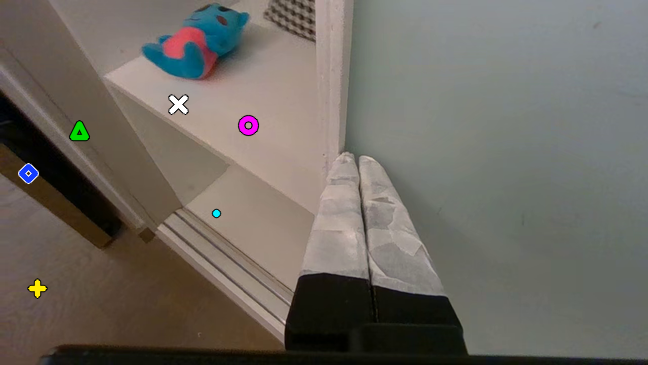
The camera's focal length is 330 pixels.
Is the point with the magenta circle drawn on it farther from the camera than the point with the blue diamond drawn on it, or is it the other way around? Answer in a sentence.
Of the point with the magenta circle drawn on it and the point with the blue diamond drawn on it, the more remote from the camera is the point with the blue diamond drawn on it.
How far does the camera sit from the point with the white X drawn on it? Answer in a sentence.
From the lens, the point with the white X drawn on it is about 541 millimetres away.
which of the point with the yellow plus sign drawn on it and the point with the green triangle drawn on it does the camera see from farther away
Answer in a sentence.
Comparing how far the point with the yellow plus sign drawn on it and the point with the green triangle drawn on it are from the camera, the farther is the point with the yellow plus sign drawn on it.
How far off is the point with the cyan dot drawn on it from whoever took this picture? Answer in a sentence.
The camera sees the point with the cyan dot drawn on it at a depth of 967 millimetres.
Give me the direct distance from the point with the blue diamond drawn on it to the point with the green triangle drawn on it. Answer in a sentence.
A straight line from the point with the blue diamond drawn on it to the point with the green triangle drawn on it would be 196 millimetres long.
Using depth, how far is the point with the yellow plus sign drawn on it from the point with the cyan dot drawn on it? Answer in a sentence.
As the crow flies, the point with the yellow plus sign drawn on it to the point with the cyan dot drawn on it is 536 millimetres.
